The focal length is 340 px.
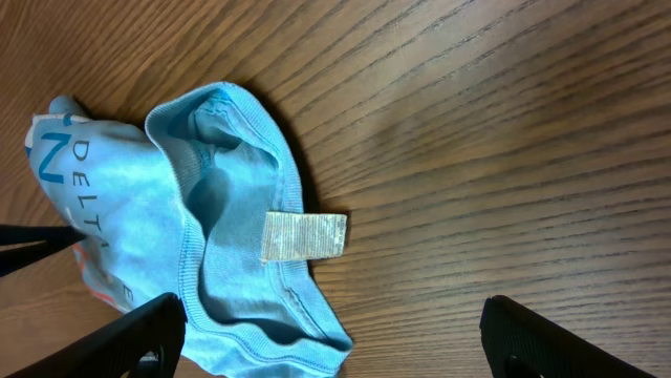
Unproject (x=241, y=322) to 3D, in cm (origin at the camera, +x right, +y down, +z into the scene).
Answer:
(-5.9, 8.7, 21.9)

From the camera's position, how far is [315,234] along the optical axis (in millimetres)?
200

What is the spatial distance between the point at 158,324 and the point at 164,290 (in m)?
0.154

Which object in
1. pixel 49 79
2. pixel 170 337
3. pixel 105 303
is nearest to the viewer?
pixel 170 337

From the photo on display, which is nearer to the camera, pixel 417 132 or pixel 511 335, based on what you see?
pixel 511 335

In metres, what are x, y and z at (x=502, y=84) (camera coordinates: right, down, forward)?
(0.071, -0.043, 0.141)

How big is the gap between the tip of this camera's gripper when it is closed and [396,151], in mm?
98

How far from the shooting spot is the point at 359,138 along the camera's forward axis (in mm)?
177

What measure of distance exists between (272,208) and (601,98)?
16.2 centimetres

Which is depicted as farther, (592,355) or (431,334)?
(431,334)

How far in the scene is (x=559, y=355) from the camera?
6.4 cm

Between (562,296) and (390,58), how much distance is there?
141 mm

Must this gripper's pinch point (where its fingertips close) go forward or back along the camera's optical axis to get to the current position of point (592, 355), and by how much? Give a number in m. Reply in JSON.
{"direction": "back", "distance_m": 0.034}

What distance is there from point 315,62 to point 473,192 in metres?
0.101

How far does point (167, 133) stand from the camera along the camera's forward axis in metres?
0.190

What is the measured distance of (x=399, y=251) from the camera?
19.2cm

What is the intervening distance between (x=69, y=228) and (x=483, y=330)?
0.941 ft

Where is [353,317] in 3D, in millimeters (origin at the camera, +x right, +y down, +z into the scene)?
(14, 87, 226)

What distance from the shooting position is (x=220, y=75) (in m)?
0.197

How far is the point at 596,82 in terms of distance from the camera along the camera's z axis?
128mm

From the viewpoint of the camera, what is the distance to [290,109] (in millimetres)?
187

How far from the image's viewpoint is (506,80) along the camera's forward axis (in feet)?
0.459

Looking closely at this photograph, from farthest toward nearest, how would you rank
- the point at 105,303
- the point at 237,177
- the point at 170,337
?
the point at 105,303 > the point at 237,177 > the point at 170,337

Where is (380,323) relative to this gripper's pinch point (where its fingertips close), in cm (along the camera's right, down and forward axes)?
(3.1, 5.3, 12.4)

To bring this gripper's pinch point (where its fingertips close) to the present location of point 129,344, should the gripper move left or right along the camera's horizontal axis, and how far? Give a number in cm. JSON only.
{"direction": "left", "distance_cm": 4.2}

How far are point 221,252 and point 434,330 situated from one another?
0.136 metres

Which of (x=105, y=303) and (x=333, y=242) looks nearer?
(x=333, y=242)
